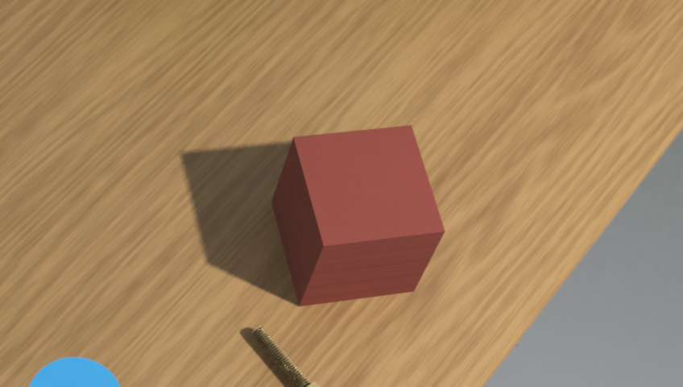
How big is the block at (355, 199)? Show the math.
Actual size ≈ 7.4 cm
Opposite edges: (347, 131), (368, 297)
Apparent size = sqrt((368 - 347)^2 + (297 - 131)^2) = 167 px
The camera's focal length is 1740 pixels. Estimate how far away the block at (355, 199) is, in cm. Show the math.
Distance from the camera = focal length * actual size / apparent size = 1740 * 7.4 / 167 = 77.1 cm
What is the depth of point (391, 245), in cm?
71.8
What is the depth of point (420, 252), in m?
0.730
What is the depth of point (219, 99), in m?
0.794
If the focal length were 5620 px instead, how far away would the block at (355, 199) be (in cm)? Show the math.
Distance from the camera = focal length * actual size / apparent size = 5620 * 7.4 / 167 = 249.0 cm
